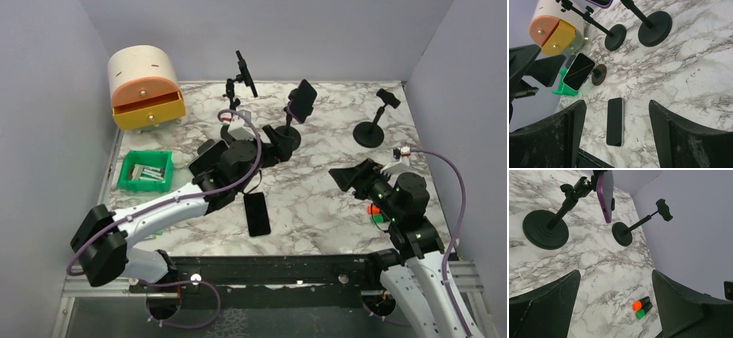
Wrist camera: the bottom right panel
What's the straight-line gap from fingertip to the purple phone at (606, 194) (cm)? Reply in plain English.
The straight-line distance between the gripper tips and the purple phone at (606, 194) is 13.8 centimeters.
